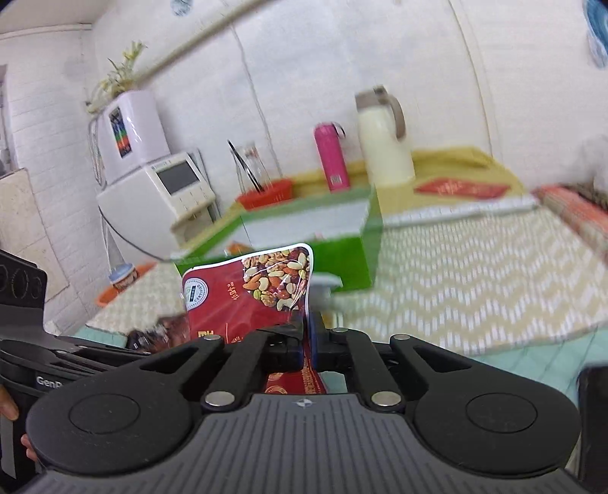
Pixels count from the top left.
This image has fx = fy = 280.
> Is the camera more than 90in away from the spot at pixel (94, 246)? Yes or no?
No.
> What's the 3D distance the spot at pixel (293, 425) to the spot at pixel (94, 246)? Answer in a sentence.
The straight-line distance between the spot at pixel (293, 425) and the spot at pixel (94, 246) is 52.5in.
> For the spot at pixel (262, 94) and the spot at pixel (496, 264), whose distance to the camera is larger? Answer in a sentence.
Between the spot at pixel (262, 94) and the spot at pixel (496, 264), the object deeper in the scene is the spot at pixel (262, 94).
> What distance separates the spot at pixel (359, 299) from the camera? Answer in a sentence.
Looking through the camera, the spot at pixel (359, 299) is about 12.2in away.
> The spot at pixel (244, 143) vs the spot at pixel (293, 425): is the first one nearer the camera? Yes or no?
No.
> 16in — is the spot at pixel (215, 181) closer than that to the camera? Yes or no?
No.
